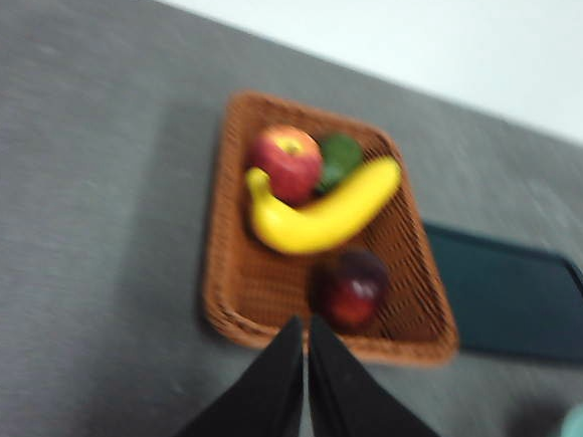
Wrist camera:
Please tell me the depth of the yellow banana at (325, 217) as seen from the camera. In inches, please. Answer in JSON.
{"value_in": 15.6}
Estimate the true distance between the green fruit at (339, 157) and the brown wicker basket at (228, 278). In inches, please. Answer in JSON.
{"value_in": 7.6}
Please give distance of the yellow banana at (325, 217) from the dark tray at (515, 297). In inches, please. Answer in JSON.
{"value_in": 10.0}
